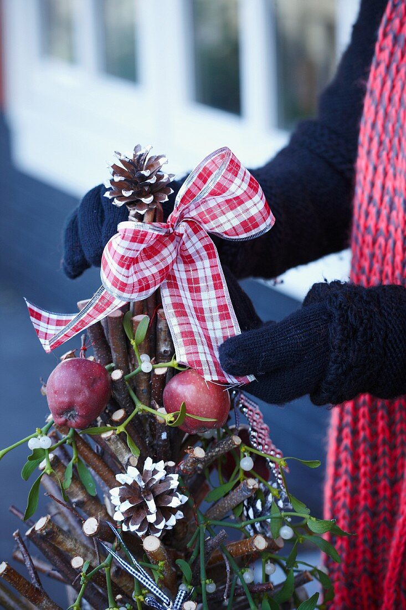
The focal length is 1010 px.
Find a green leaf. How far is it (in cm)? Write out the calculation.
Position in the image: (32, 498)
Edge pixels: (25, 520), (41, 472)
Apparent size = sqrt((41 - 25)^2 + (520 - 472)^2) = 51 px
Actual size: about 4.8 cm
Depth = focal length * actual size / apparent size = 1010 * 4.8 / 51 = 95.1 cm
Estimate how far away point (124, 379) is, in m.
0.964
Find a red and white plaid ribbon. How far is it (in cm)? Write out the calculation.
Position in the image: (178, 264)
Edge pixels: (50, 351), (256, 182)
Apparent size = sqrt((256 - 50)^2 + (351 - 182)^2) = 266 px
Actual size: about 25.2 cm
Depth = focal length * actual size / apparent size = 1010 * 25.2 / 266 = 95.7 cm
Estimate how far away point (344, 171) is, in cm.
134.1
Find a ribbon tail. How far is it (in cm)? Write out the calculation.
Position in the image: (200, 306)
Edge pixels: (188, 224), (211, 380)
Apparent size = sqrt((211 - 188)^2 + (380 - 224)^2) = 158 px
Actual size: about 15.3 cm
Depth = focal length * actual size / apparent size = 1010 * 15.3 / 158 = 97.8 cm
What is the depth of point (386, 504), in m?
1.210
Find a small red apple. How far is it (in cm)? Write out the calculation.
Position in the image: (77, 392)
Edge pixels: (64, 425), (91, 360)
Apparent size = sqrt((91 - 64)^2 + (425 - 360)^2) = 70 px
Actual size: about 6.5 cm
Depth = focal length * actual size / apparent size = 1010 * 6.5 / 70 = 93.8 cm
